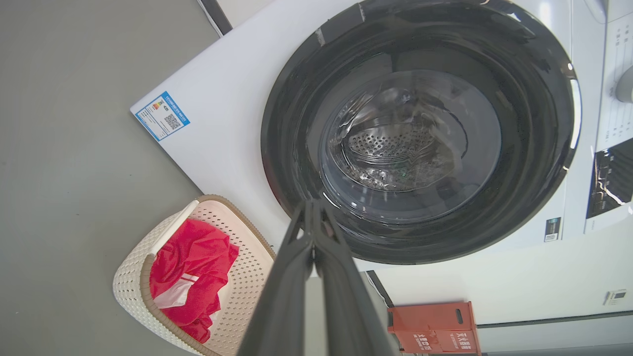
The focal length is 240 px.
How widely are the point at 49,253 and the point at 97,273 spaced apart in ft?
0.237

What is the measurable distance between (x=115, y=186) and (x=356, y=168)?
1.510ft

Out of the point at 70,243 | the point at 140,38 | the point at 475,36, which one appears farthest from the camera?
the point at 140,38

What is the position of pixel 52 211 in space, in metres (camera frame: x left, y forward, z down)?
(0.403, 0.360, 0.062)

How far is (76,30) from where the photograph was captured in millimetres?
459

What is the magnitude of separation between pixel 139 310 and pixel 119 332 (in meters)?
0.102

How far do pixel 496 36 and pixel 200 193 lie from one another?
2.069ft

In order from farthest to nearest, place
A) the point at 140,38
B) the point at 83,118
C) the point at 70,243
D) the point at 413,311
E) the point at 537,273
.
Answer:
the point at 413,311 > the point at 537,273 > the point at 140,38 > the point at 83,118 > the point at 70,243

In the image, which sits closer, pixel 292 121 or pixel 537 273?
pixel 292 121

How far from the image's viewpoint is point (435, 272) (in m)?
1.234

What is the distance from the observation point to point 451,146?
1.406ft

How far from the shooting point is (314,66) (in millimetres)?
344

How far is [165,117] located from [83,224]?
0.755ft

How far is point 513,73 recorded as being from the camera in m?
0.305

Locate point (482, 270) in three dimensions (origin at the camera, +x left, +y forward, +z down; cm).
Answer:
(-81.4, 115.2, 48.0)

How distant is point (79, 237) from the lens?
38.0 centimetres

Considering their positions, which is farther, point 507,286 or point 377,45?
point 507,286

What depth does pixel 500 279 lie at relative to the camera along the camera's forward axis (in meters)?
1.161

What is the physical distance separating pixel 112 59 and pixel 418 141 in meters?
0.652

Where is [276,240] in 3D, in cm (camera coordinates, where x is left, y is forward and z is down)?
(9.6, 62.0, 17.5)

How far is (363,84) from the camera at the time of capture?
380 mm

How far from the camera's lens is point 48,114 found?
0.389m

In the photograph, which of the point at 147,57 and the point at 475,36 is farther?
the point at 147,57
